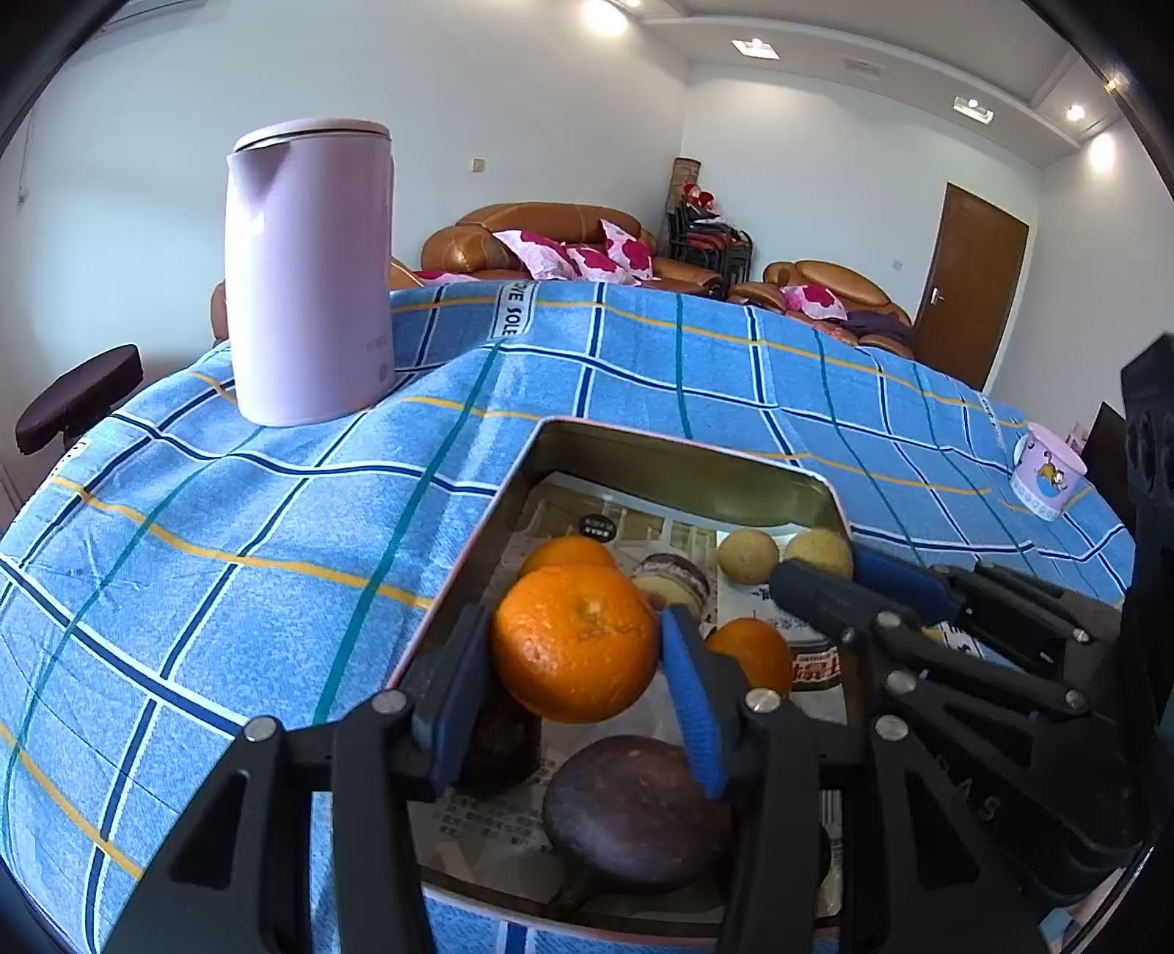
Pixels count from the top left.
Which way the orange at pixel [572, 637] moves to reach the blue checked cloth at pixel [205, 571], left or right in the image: left.
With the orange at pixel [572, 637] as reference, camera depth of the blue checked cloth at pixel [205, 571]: farther.
